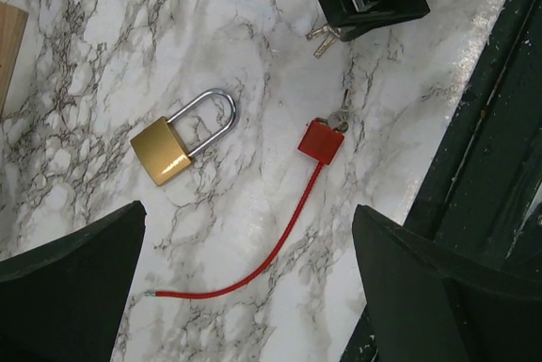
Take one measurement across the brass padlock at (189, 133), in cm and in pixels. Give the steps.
Real size ≈ 4.8 cm
Opposite edges: (175, 113), (201, 151)
Size in the image = sqrt((201 - 175)^2 + (151 - 113)^2) = 46 px
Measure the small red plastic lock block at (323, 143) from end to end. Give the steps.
Real size ≈ 3.2 cm
Opposite edges: (305, 133), (336, 151)
Size in the image = sqrt((336 - 305)^2 + (151 - 133)^2) = 36 px
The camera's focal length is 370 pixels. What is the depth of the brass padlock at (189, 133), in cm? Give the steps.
Distance = focal length * real size / size in the image = 370 * 4.8 / 46 = 38.6 cm
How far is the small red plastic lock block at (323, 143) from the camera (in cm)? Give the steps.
Distance = focal length * real size / size in the image = 370 * 3.2 / 36 = 32.9 cm
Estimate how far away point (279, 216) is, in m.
0.366
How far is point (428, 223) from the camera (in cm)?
34.3
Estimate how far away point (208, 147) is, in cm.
37.2
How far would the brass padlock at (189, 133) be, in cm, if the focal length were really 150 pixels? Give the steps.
Distance = focal length * real size / size in the image = 150 * 4.8 / 46 = 15.7 cm
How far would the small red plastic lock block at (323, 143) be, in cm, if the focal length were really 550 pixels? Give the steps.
Distance = focal length * real size / size in the image = 550 * 3.2 / 36 = 48.9 cm
